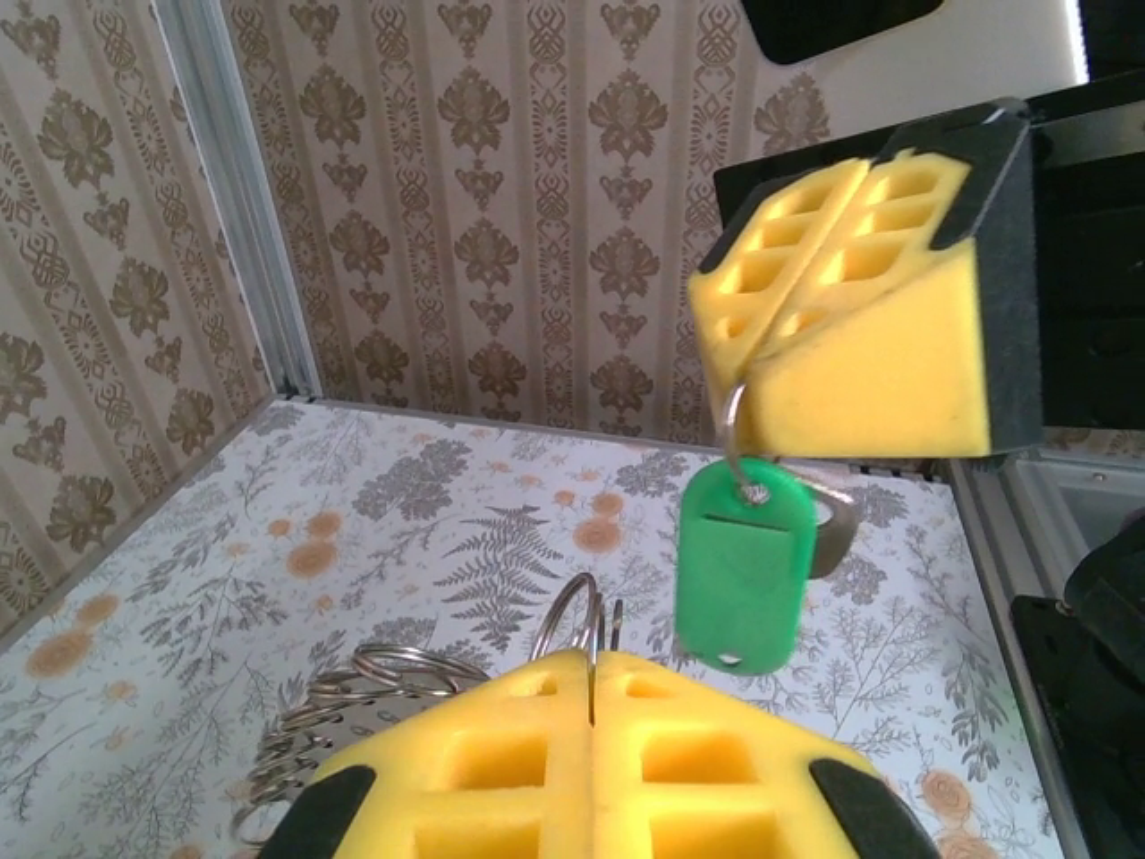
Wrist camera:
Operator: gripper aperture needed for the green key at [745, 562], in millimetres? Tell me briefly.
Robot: The physical width of the green key at [745, 562] comes out to 21 millimetres.
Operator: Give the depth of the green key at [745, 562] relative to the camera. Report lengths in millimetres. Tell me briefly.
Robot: Along the camera's viewing axis, the green key at [745, 562] is 113 millimetres out.
